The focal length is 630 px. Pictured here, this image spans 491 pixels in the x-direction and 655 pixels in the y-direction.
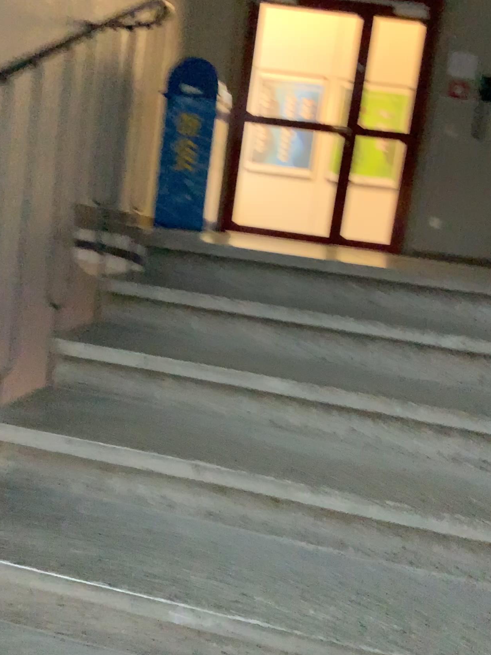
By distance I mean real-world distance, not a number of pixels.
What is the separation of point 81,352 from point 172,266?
607mm

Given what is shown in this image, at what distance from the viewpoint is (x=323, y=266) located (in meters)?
2.43

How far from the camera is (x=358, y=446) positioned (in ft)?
5.71

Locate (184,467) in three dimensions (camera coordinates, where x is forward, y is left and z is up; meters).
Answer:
(1.52, 0.15, -0.33)

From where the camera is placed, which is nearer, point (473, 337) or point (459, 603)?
point (459, 603)

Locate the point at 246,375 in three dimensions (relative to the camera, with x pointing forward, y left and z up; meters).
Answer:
(1.82, 0.00, -0.14)

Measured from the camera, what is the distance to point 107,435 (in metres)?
1.67

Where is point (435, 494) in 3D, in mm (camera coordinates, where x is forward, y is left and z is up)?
(1543, -456, -399)

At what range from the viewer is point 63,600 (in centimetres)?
132

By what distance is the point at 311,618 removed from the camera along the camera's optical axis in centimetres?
126

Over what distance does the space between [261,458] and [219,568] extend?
0.30 m

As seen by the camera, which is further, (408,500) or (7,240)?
(7,240)

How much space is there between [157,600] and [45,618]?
27cm

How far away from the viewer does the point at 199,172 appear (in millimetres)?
4133

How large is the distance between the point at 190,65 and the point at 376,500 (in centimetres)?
336

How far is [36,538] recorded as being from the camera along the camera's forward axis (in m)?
1.39

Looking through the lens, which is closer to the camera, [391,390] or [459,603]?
[459,603]

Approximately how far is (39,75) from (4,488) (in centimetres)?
176

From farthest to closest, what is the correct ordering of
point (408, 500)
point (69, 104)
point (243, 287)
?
point (69, 104) > point (243, 287) > point (408, 500)

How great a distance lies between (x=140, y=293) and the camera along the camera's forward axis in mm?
2157

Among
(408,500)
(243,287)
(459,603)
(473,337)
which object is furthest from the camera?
(243,287)

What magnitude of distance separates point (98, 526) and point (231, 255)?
1273 millimetres

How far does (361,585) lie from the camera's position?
4.54 feet
